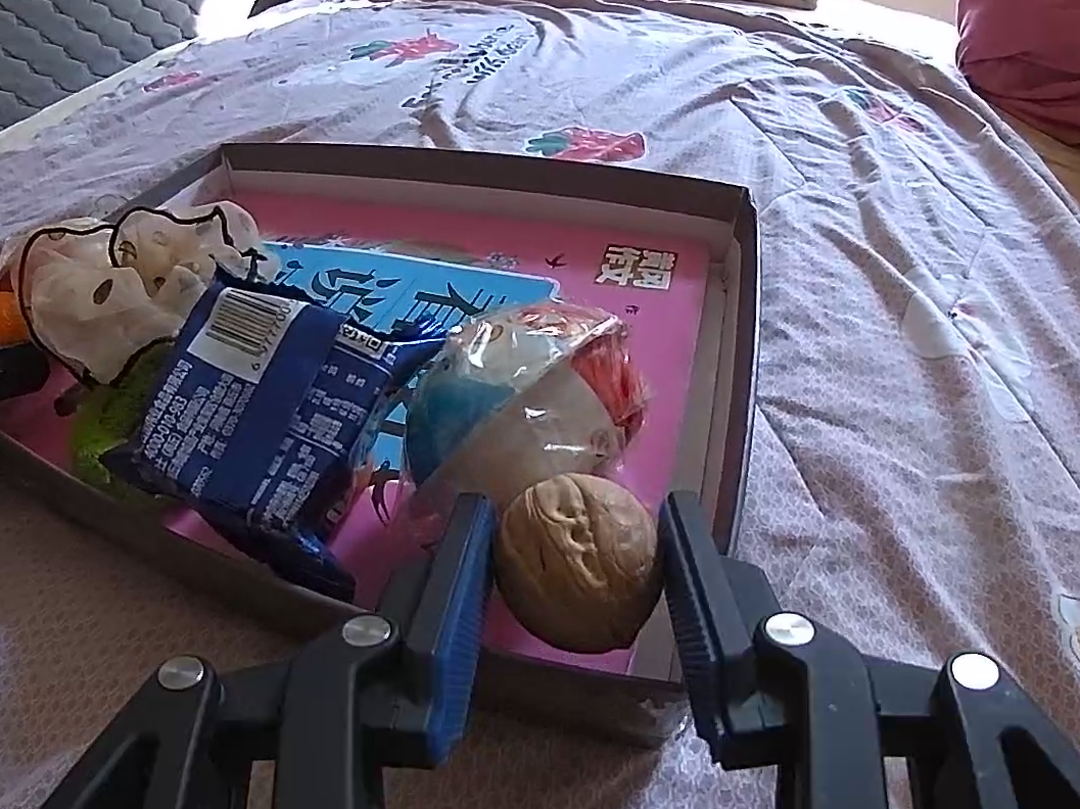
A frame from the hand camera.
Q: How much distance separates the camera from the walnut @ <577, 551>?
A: 10.3 cm
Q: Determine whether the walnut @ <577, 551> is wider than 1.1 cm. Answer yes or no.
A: yes
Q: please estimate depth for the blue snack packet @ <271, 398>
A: 11.8 cm
